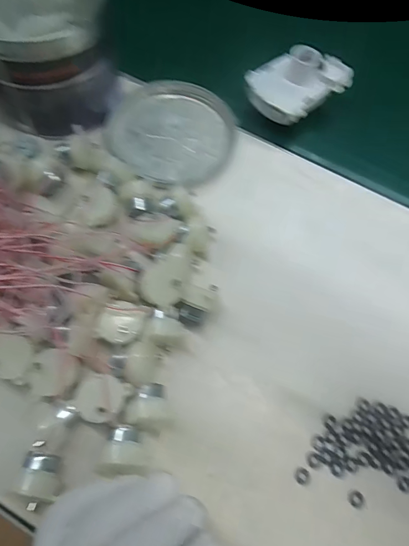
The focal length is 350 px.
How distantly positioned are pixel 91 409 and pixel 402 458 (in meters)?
0.233

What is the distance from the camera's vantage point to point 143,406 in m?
0.245

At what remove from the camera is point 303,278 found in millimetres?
340

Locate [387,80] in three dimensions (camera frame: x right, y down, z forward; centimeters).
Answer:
(45.7, -48.1, 88.0)

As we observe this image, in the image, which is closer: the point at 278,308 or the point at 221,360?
the point at 221,360

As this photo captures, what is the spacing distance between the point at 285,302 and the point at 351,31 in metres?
0.854

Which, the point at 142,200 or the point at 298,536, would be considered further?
the point at 142,200

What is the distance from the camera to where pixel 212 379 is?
0.283 m

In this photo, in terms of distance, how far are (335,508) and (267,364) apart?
109 millimetres

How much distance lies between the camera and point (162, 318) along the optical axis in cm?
27.4

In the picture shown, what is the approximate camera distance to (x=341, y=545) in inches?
9.54

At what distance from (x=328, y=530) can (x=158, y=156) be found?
340mm

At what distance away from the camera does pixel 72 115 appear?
36.6 centimetres

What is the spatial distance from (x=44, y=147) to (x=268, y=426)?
0.313 meters

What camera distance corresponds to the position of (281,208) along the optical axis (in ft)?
1.164

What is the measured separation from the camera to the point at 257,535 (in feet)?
0.790

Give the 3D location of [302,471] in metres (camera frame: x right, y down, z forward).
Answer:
(0.072, 0.145, 0.258)

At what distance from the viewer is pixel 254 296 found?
328mm

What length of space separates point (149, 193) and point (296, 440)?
0.237 meters

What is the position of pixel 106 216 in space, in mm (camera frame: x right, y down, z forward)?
(-86, -49, 309)

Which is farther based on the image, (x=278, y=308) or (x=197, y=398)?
(x=278, y=308)
